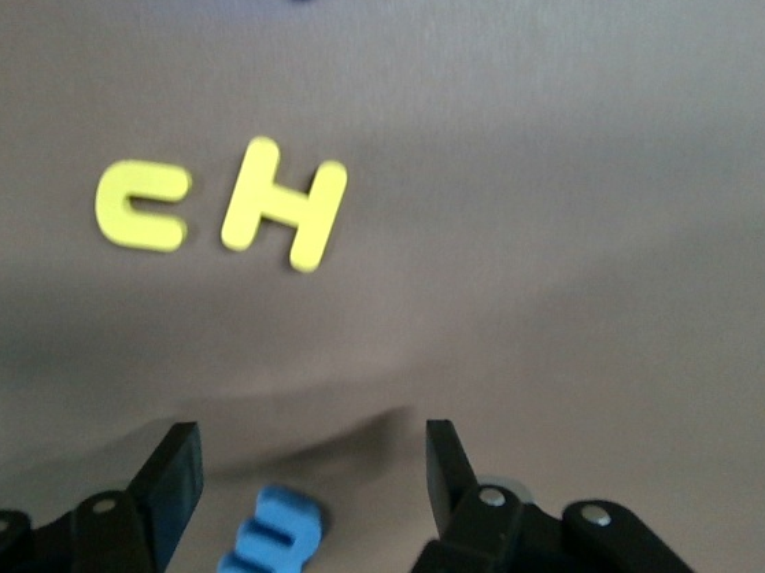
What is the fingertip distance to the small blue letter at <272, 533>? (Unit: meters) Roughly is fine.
0.04 meters

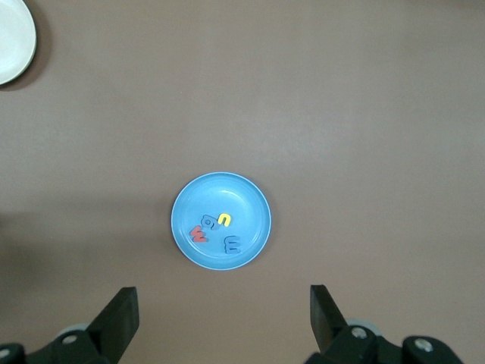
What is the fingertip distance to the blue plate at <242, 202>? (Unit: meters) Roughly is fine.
0.44 meters

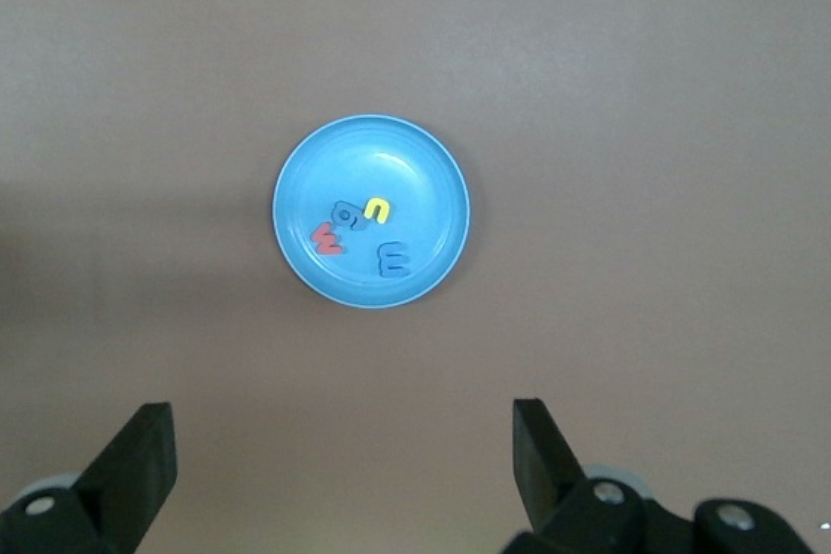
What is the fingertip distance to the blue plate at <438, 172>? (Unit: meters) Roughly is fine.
0.43 meters

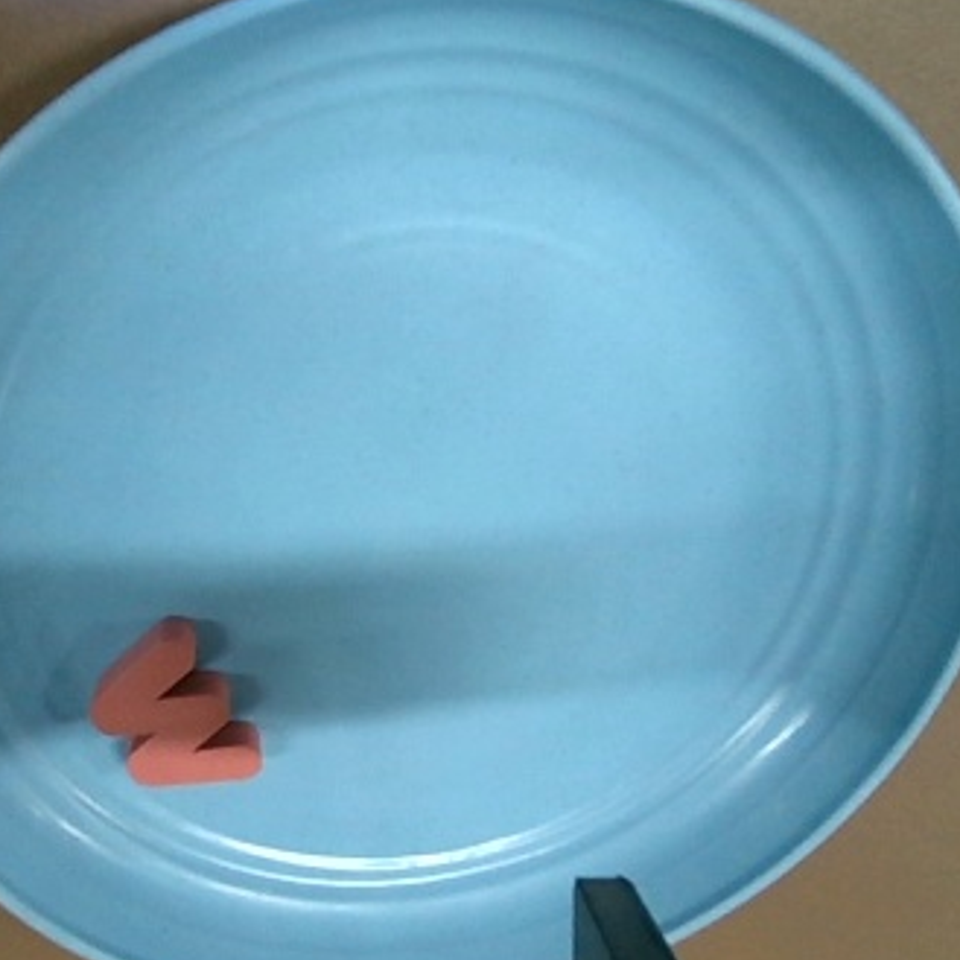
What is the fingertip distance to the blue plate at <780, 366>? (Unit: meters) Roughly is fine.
0.13 meters

